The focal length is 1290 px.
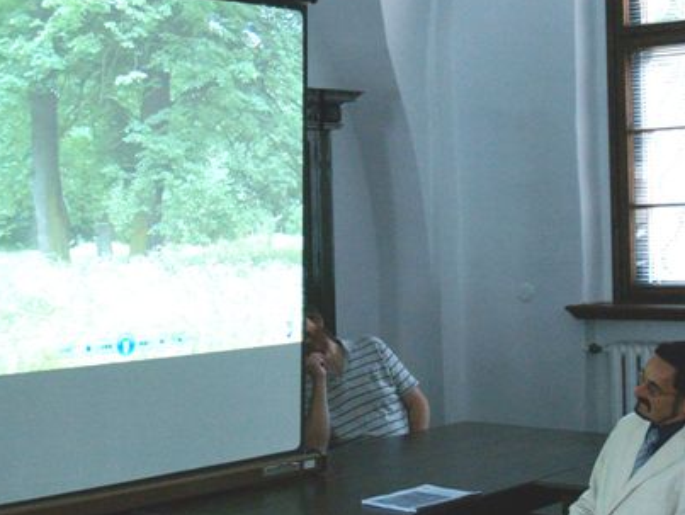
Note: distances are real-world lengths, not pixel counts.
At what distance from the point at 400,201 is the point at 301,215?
2407mm

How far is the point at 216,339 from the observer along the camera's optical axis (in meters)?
3.93

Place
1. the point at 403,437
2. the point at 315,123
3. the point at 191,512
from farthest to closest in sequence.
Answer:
the point at 315,123 → the point at 403,437 → the point at 191,512

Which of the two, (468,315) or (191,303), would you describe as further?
(468,315)

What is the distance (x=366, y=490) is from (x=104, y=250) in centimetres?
102

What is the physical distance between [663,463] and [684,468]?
7cm

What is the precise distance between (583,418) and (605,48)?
1812 mm

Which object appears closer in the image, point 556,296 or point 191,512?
point 191,512

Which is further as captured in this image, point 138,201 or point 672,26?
point 672,26

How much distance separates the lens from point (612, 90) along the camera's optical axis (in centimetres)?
625

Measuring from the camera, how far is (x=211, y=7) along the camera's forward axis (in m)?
4.01

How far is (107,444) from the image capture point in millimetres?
3628

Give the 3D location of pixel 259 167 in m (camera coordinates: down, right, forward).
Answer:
(-0.29, -0.26, 4.11)

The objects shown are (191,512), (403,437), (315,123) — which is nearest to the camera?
(191,512)

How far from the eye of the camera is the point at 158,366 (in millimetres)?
3758

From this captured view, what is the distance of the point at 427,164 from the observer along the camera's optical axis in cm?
656

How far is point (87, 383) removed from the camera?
359cm

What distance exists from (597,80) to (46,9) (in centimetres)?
344

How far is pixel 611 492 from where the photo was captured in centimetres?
329

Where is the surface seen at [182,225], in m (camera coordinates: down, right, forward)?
(-0.10, -0.48, 3.85)

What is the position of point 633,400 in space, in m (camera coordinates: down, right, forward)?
(0.67, 1.37, 6.05)

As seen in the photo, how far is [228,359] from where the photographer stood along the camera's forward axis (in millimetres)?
3976

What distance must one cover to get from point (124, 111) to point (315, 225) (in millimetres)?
2373
